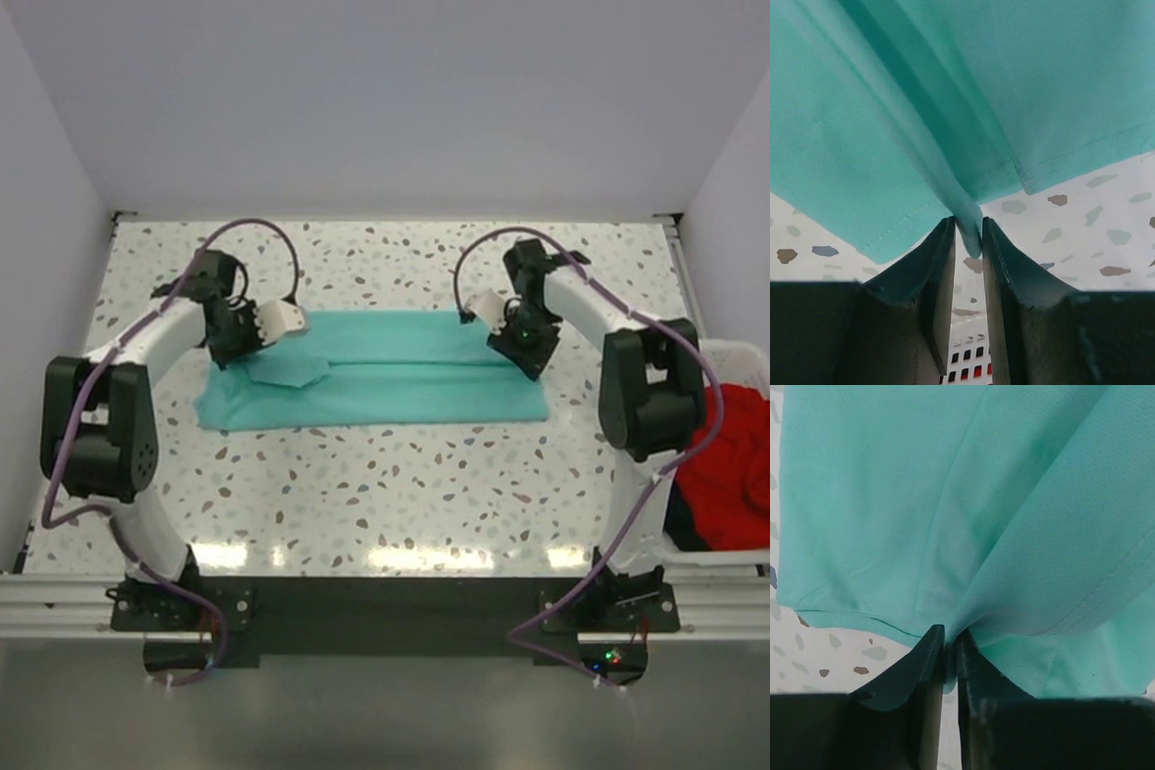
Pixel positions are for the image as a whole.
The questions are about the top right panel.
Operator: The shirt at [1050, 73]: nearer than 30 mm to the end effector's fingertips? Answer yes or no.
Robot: no
